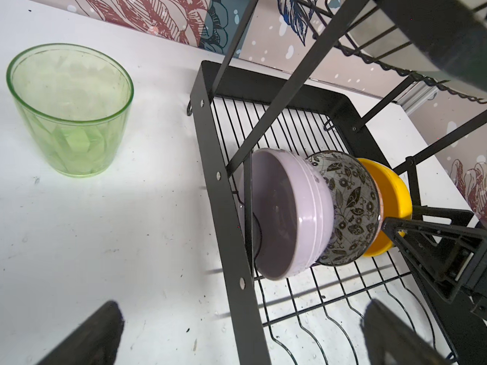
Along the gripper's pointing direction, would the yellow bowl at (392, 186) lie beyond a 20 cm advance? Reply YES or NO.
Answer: NO
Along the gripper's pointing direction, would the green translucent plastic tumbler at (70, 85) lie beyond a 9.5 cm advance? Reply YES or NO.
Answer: YES
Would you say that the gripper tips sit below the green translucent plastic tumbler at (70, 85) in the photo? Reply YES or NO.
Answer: YES
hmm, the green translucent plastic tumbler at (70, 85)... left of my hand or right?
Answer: left
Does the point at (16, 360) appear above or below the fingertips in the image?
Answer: below
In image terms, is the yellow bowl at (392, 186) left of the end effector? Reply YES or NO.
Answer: NO
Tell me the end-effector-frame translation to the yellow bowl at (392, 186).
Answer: 16.8 cm to the right, 5.1 cm down, 17.2 cm forward
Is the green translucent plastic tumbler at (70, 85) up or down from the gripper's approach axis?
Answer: up
